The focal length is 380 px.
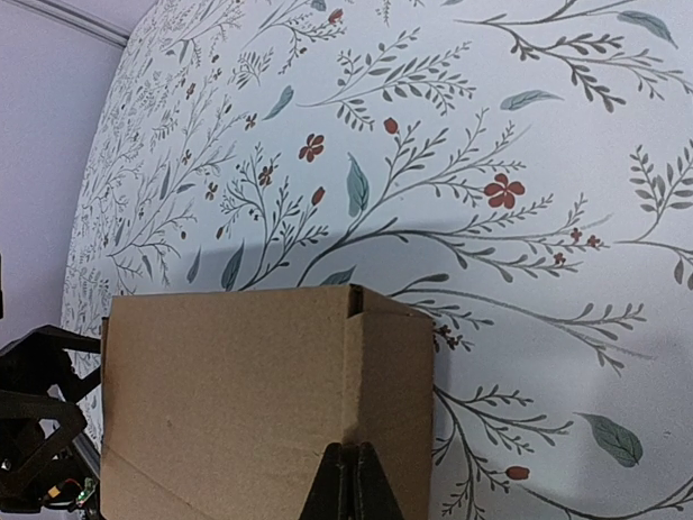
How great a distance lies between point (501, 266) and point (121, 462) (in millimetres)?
207

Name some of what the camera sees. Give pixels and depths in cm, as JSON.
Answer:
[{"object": "paper box", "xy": [254, 409], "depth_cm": 11.4}]

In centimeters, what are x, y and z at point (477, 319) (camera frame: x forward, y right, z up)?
(12.9, 4.6, -2.1)

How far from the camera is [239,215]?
224 mm

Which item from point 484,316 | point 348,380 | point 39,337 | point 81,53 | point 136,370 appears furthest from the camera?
point 81,53

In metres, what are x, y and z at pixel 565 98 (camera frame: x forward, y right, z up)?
(0.119, 0.082, 0.061)

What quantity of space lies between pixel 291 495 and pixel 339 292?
0.209 feet

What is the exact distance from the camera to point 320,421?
99 millimetres

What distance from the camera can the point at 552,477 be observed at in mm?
101

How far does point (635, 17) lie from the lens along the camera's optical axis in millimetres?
101

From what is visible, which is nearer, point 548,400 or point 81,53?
point 548,400

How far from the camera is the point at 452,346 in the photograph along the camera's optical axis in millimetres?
133

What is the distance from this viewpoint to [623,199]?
0.10m

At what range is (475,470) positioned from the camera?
0.387ft

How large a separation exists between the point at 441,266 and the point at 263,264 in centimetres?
10.1

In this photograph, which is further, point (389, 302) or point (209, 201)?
point (209, 201)

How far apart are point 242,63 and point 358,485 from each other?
289mm

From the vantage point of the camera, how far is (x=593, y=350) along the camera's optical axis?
10.3cm
